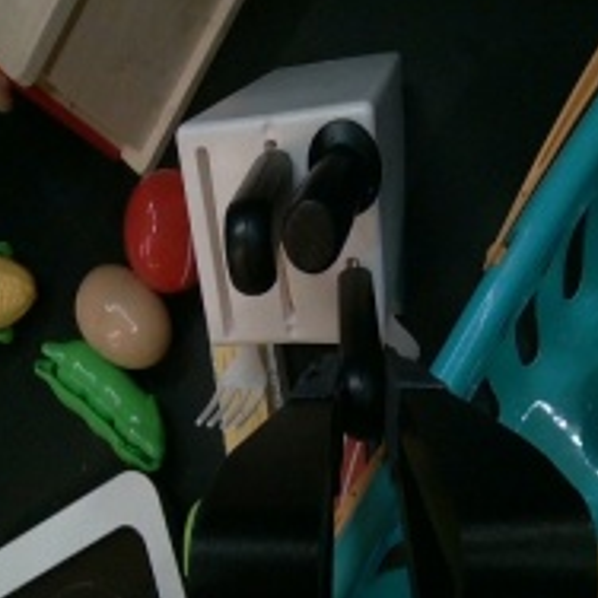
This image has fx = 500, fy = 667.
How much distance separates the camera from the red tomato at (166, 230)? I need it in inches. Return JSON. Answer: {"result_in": 10.4}
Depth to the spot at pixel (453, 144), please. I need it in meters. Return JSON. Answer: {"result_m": 0.262}
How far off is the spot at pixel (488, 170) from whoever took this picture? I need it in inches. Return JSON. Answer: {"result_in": 10.1}
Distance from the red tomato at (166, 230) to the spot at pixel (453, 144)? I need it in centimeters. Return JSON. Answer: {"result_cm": 15.4}
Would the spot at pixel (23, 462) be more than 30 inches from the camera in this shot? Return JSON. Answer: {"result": false}
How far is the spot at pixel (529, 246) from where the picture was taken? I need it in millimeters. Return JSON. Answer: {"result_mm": 154}
